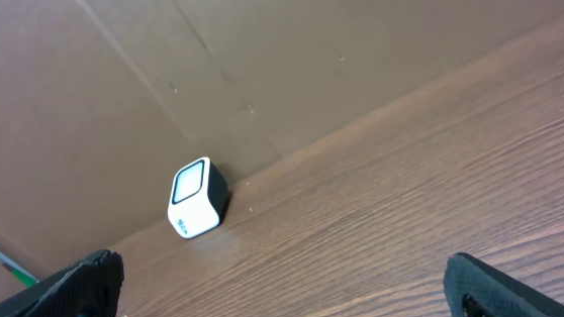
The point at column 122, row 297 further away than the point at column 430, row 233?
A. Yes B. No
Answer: A.
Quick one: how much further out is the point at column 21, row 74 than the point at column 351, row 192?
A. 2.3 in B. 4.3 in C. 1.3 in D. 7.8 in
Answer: D.
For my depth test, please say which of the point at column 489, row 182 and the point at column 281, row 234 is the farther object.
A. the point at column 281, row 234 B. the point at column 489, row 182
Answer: A.
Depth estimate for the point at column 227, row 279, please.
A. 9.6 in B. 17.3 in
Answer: B.
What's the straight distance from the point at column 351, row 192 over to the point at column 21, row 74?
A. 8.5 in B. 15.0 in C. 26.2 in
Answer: C.
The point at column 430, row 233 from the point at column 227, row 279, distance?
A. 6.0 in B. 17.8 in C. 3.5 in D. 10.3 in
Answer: D.
